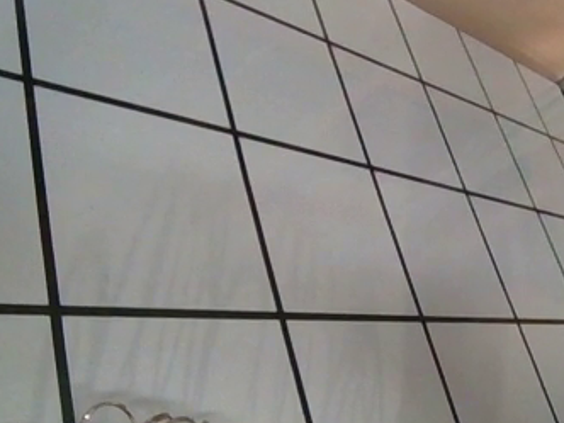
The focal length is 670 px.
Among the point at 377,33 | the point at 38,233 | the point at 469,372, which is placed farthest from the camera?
the point at 377,33

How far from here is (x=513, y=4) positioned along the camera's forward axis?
2.155 feet

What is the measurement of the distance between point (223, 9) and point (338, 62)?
0.09m

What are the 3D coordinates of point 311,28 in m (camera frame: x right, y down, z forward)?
(0.021, -0.120, 0.450)

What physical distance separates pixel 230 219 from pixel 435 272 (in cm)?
14.5

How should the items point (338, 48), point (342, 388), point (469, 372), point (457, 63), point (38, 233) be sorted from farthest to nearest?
point (457, 63) → point (338, 48) → point (469, 372) → point (342, 388) → point (38, 233)

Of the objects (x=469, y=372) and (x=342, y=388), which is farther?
(x=469, y=372)

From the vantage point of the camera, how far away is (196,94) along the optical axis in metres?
0.34

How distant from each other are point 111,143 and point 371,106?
0.21 metres

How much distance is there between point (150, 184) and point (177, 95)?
2.33 inches

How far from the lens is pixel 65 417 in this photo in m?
0.22

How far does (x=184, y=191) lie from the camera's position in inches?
12.01

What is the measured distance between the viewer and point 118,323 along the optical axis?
9.86 inches

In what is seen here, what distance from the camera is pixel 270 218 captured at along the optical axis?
0.33m

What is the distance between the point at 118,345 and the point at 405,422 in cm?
14.5

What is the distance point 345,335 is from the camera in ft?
1.05

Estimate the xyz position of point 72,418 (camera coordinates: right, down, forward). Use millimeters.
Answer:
(-67, 67, 222)

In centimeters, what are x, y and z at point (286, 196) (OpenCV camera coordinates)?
(0.3, -0.7, 34.6)

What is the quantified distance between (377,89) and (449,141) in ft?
0.24

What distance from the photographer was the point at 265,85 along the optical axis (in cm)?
38.4

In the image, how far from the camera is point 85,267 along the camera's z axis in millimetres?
255

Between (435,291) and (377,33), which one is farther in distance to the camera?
(377,33)

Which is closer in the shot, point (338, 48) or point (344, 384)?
point (344, 384)
